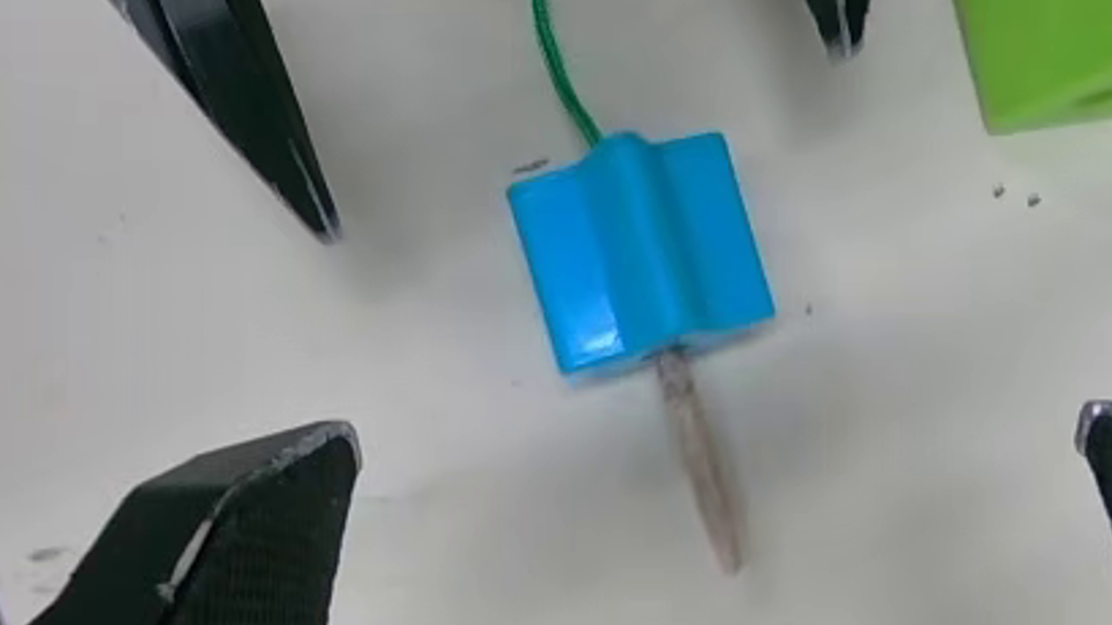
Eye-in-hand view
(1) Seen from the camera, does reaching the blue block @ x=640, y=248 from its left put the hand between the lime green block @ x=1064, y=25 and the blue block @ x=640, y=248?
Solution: no
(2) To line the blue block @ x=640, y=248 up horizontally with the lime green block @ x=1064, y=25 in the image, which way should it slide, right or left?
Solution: right
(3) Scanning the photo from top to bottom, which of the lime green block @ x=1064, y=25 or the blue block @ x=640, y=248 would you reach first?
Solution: the lime green block
